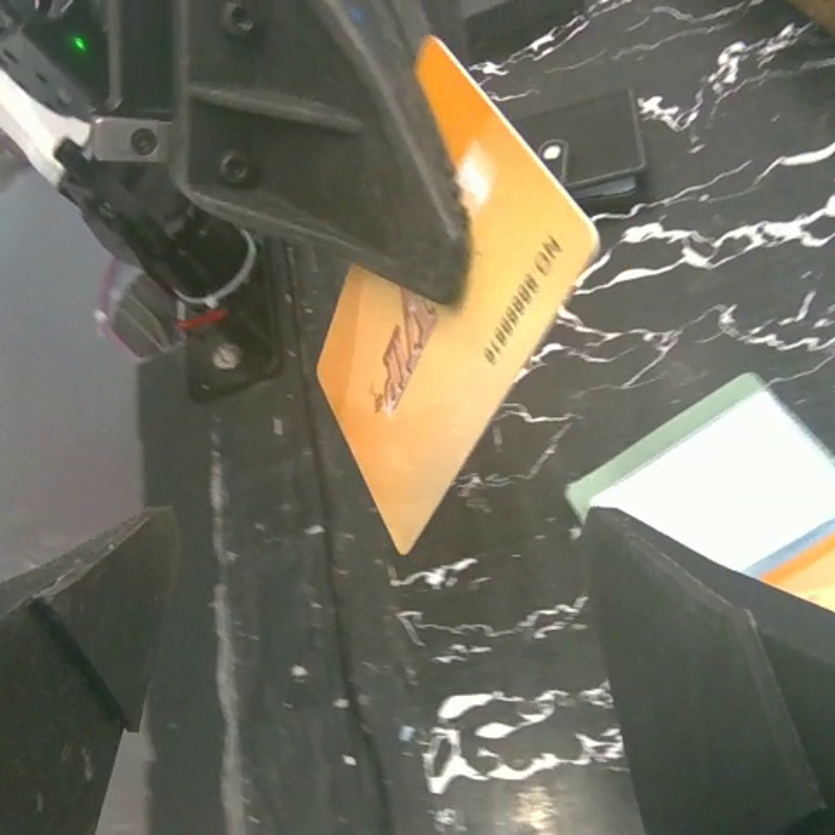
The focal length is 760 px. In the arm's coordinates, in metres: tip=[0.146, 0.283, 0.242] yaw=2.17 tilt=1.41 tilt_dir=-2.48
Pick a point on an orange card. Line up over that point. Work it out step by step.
Orange card: pixel (456, 378)
Where the gripper would land: (388, 530)
Gap right in the image ~ 0.023 m
Gap up in the image ~ 0.014 m
Image right, in the arm's axes = (cos(yaw), sin(yaw)) = (cos(2.17), sin(2.17)) = (-0.564, 0.826)
Image up, in the arm's axes = (-sin(yaw), cos(yaw)) = (-0.826, -0.564)
Move = gap right * image right + gap up * image up = 0.023 * (-0.564, 0.826) + 0.014 * (-0.826, -0.564) = (-0.025, 0.011) m
New position = tip + move = (0.146, 0.283) + (-0.025, 0.011) = (0.121, 0.294) m
Length of the move = sqrt((-0.025)**2 + 0.011**2) = 0.027 m
Already lined up (within 0.02 m)? 0.027 >= 0.02, so no
